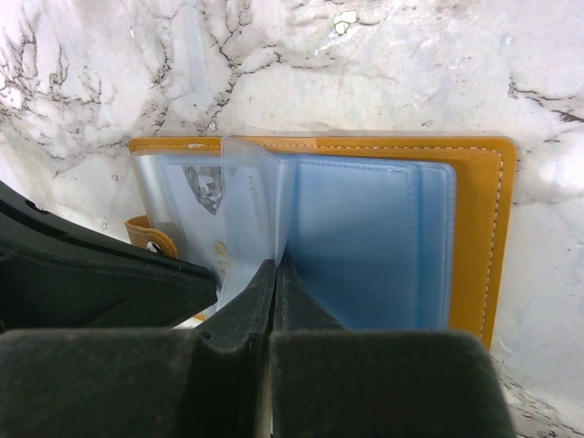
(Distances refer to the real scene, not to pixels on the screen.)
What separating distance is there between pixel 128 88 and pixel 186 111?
38 mm

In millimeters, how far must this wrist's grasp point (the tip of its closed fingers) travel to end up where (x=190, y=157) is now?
60

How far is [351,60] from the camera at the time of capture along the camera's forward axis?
10.8 cm

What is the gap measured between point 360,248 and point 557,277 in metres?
0.057

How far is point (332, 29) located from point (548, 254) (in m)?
0.090

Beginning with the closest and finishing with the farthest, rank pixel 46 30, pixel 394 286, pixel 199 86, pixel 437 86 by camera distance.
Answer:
pixel 437 86, pixel 394 286, pixel 199 86, pixel 46 30

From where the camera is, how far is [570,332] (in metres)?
0.104

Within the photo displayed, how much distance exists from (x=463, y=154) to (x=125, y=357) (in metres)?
0.097

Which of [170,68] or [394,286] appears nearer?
[394,286]

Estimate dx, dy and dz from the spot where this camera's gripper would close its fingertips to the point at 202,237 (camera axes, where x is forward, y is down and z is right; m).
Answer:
(0.018, -0.012, -0.037)

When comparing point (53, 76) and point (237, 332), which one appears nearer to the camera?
point (237, 332)

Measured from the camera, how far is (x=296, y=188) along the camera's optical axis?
130 millimetres

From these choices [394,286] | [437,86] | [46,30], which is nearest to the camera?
[437,86]

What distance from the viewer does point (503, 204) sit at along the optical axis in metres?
0.099

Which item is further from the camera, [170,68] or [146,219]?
[146,219]

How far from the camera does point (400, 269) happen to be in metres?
0.116

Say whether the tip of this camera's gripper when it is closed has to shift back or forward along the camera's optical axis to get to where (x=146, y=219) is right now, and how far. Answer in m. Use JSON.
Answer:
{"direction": "forward", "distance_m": 0.035}

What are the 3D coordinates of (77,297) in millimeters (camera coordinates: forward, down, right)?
(131, 28, -80)

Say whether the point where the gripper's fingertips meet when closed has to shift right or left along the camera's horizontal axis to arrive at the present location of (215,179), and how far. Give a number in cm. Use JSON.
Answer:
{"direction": "left", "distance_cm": 2.6}

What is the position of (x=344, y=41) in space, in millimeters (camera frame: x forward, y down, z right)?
(107, -54, 15)

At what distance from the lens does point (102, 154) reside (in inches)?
7.80

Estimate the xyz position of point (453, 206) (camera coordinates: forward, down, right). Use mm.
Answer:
(103, -4, 46)

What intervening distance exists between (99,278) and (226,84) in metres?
0.088

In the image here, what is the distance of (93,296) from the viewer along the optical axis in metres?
0.135

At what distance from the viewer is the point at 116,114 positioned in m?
0.178

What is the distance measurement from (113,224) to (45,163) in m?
0.072

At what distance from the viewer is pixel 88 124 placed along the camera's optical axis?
0.195 metres
